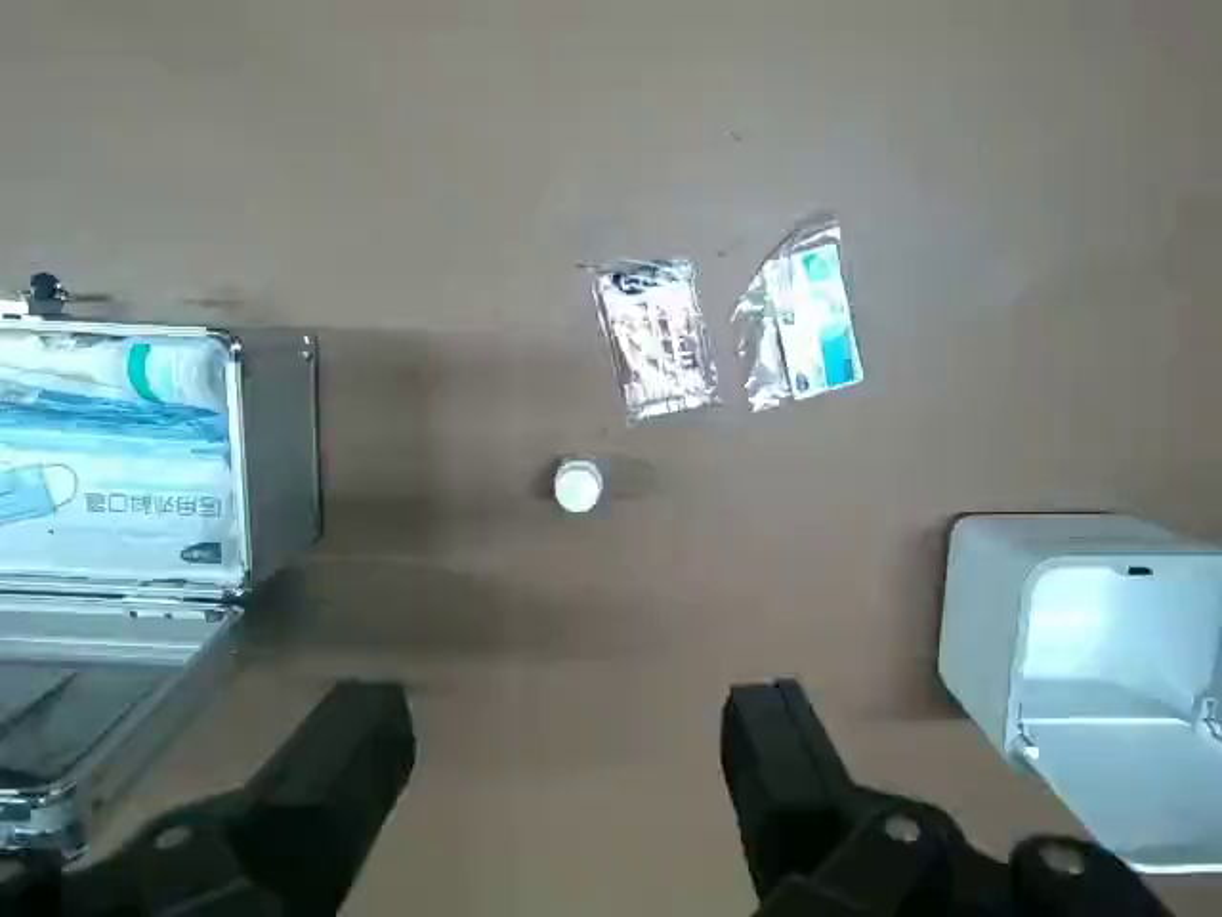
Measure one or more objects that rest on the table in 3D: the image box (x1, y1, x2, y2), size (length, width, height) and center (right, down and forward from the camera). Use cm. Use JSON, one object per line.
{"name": "small white bottle", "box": [554, 458, 603, 514], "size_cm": [3.2, 2.9, 5.9], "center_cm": [-2.2, 1.5, 51.7]}

